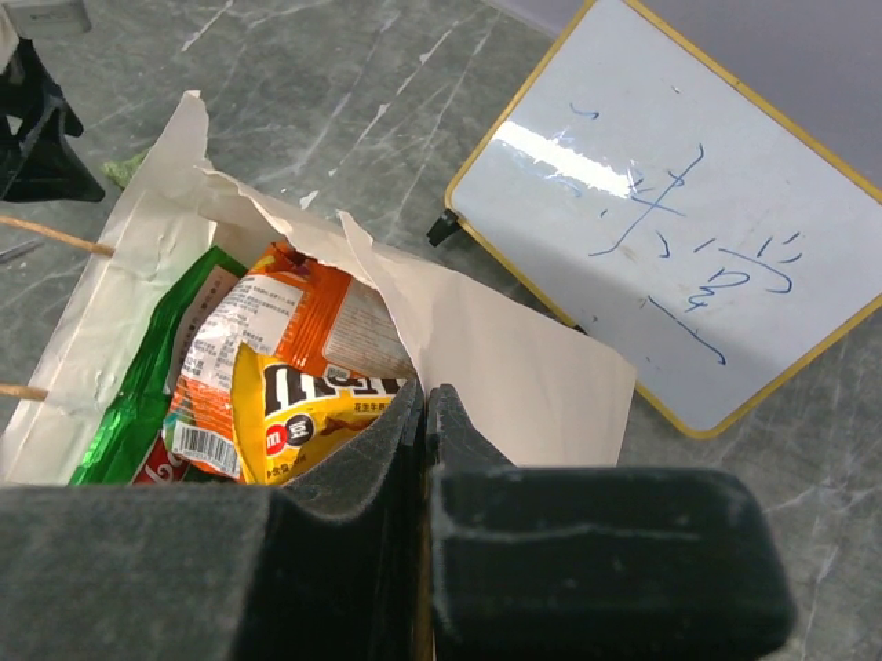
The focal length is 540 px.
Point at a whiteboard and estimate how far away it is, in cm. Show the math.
Position in the image: (675, 234)
Edges: (525, 87), (823, 348)
Size in pixels = sqrt((823 - 525)^2 + (348 - 87)^2) = 396 px
Actual size ≈ 29.5 cm
Distance = focal length * actual size / size in pixels = 540 * 29.5 / 396 = 40.2 cm
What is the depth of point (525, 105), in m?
0.431
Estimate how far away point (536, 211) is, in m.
0.444
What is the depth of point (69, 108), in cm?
47.9
